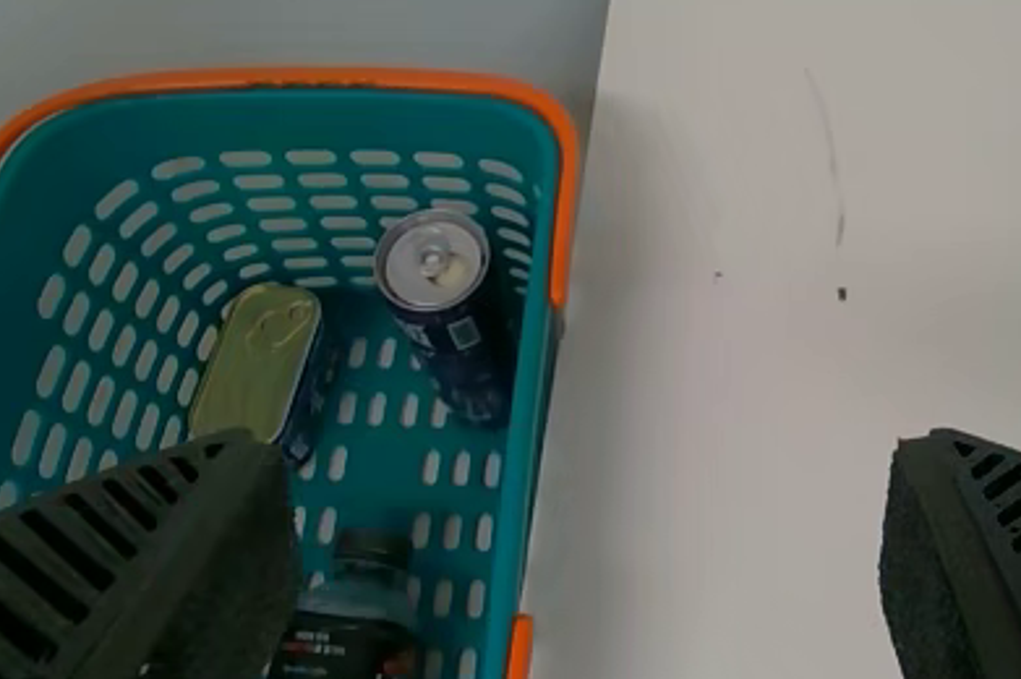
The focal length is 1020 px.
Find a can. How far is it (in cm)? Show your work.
Location: (434, 283)
Opposite edges: (403, 332), (500, 309)
Size in pixels = √((500 − 403)² + (332 − 309)²) = 100 px
True size ≈ 4.6 cm
Distance = focal length × true size / size in pixels = 1020 × 4.6 / 100 = 46.9 cm
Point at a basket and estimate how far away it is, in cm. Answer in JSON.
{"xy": [150, 197], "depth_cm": 52.3}
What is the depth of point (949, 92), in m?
0.512
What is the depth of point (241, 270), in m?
0.591
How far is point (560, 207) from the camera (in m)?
0.423
